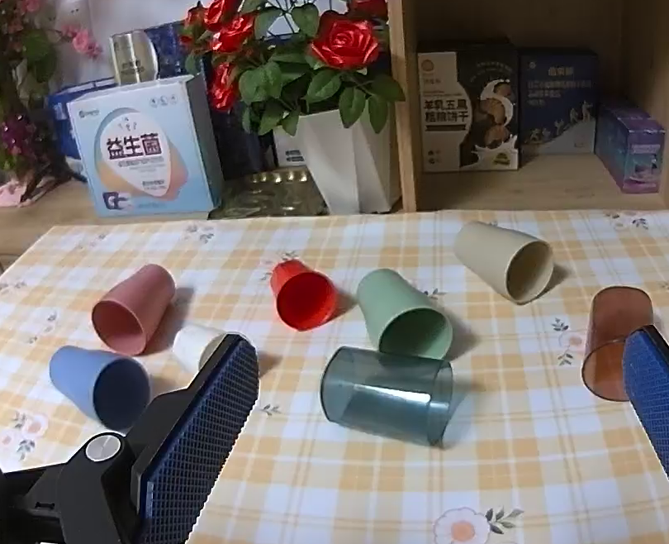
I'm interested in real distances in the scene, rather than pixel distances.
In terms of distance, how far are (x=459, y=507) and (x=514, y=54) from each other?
0.692 m

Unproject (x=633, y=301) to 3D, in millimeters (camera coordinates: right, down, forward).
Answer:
(256, 32, 389)

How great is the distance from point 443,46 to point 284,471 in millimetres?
711

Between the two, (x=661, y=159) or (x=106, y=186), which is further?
(x=106, y=186)

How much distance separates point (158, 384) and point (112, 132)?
53.1 centimetres

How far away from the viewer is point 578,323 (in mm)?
466

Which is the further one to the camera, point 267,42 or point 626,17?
point 626,17

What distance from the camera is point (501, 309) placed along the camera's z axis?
0.508 metres

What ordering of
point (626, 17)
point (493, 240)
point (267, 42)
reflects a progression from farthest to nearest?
point (626, 17), point (267, 42), point (493, 240)

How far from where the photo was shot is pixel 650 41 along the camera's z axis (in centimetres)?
64.6

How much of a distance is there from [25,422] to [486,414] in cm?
45.5

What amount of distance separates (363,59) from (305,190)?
0.370 metres

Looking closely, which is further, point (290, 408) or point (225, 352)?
point (290, 408)

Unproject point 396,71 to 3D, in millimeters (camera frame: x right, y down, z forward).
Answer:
(72, -247, 595)

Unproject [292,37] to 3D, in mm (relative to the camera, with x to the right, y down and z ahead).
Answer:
(-59, -279, 573)

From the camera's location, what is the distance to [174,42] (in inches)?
32.45

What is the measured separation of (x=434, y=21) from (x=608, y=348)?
72.3 centimetres

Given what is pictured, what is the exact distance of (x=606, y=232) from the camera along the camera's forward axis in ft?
1.951

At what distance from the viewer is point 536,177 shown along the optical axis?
810mm

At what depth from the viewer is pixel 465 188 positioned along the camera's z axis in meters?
0.813

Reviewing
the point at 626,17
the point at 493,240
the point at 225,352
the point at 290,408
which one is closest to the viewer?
the point at 225,352

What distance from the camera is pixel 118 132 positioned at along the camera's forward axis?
822 millimetres

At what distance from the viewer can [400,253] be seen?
2.070ft
